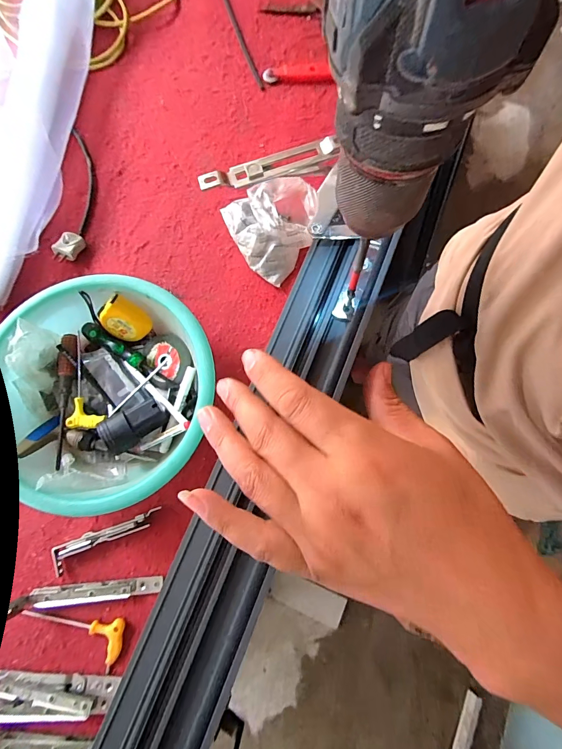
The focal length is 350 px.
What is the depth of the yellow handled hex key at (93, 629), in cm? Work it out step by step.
Endpoints: (24, 610), (110, 673)
Physical size ≈ 14.9 cm
Apparent size = √((110 - 24)² + (673 - 610)²) = 107 px
Distance from the camera = focal length · physical size / apparent size = 350 · 14.9 / 107 = 48.7 cm
